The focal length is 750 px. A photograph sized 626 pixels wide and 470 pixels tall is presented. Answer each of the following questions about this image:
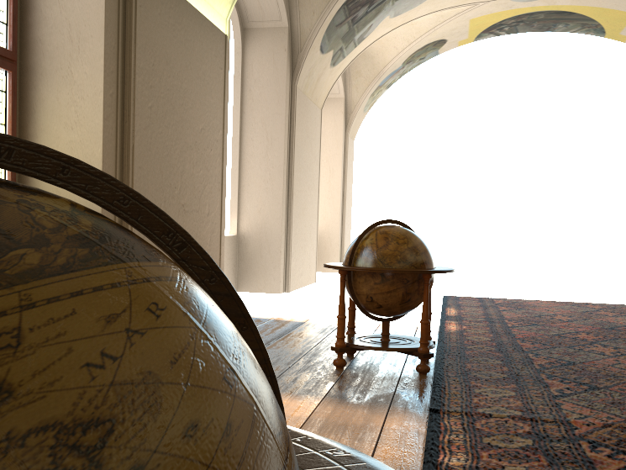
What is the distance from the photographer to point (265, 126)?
48.7ft

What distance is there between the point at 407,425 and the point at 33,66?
4925mm

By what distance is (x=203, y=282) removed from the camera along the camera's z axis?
1.03 metres

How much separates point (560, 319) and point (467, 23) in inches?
478

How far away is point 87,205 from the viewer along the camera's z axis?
7.08 meters

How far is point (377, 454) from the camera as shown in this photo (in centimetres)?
441

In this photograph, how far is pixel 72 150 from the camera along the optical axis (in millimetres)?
7104

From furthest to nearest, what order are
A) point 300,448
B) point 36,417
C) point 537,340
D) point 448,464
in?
point 537,340, point 448,464, point 300,448, point 36,417

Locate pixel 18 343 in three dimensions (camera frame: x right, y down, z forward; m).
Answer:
(-0.23, 0.09, 0.57)

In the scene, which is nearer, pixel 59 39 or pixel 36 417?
pixel 36 417

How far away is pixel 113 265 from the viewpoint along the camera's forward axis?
72 cm

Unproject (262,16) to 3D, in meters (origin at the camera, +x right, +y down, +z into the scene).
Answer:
(-0.99, -4.24, 14.68)

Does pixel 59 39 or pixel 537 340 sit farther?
pixel 537 340

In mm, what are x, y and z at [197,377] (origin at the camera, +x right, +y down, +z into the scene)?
(-108, 133, 687)

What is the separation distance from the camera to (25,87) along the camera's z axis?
7.19m

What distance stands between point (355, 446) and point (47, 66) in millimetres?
4819

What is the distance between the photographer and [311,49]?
49.6 feet

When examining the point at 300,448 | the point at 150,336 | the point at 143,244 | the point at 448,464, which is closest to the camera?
the point at 150,336

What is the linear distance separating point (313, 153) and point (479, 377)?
11.1 m

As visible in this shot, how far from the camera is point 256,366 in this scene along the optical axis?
85 centimetres

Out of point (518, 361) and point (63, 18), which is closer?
point (63, 18)

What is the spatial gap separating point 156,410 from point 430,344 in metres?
6.85

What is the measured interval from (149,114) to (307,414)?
404cm
